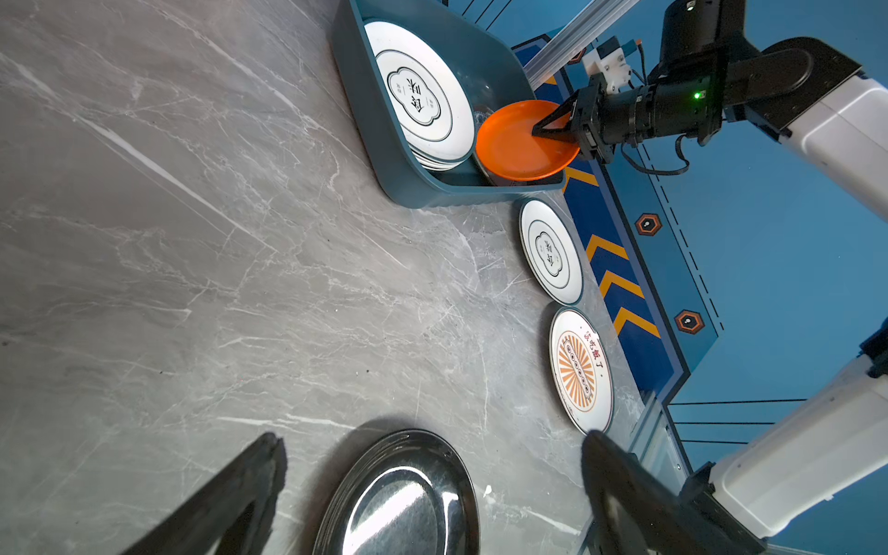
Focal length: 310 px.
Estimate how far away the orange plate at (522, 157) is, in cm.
45.7
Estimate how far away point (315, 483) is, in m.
0.219
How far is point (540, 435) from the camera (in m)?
0.389
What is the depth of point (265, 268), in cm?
23.9
